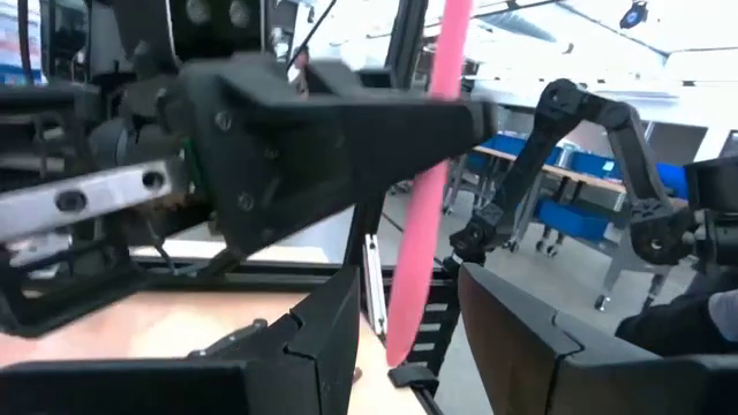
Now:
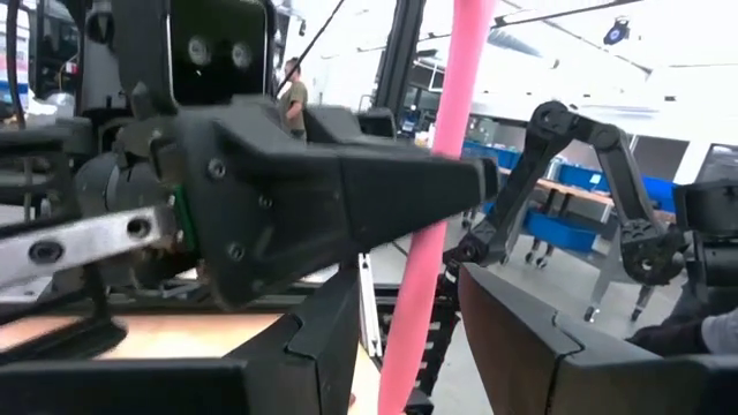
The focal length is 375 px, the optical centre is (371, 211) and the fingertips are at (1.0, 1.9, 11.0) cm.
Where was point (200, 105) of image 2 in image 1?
[201, 59]
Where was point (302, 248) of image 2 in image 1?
[308, 197]
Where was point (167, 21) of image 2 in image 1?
out of view
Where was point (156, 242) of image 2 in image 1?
[170, 194]
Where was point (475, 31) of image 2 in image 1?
out of view
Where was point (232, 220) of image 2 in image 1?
[240, 171]
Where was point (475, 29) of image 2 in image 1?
out of view
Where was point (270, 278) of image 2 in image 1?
[278, 227]
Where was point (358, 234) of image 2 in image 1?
[361, 180]
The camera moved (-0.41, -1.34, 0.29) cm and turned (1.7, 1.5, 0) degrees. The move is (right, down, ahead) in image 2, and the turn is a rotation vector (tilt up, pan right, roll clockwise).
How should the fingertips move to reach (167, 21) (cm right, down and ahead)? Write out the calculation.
In image 1: out of view, so can't triangulate
Depth by eye ≈ 12.8 cm
Right of the camera ≈ -7.1 cm
Down from the camera ≈ -6.6 cm
Offset = (right, down, depth) − fingertips = (-7.1, -6.6, 12.8) − (1.0, 1.9, 11.0) = (-8.1, -8.5, 1.8) cm
Between the fingers? no
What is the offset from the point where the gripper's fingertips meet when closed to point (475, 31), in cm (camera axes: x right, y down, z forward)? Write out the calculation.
In image 1: out of view, so can't triangulate
Depth by eye ≈ 9.6 cm
Right of the camera = (x − centre x) × depth ÷ focal length = (475 − 371) × 9.6 ÷ 375 = 2.7 cm
Down from the camera = (y − centre y) × depth ÷ focal length = (31 − 211) × 9.6 ÷ 375 = -4.6 cm
Offset = (right, down, depth) − fingertips = (2.7, -4.6, 9.6) − (1.0, 1.9, 11.0) = (1.7, -6.5, -1.4) cm
Between the fingers? no
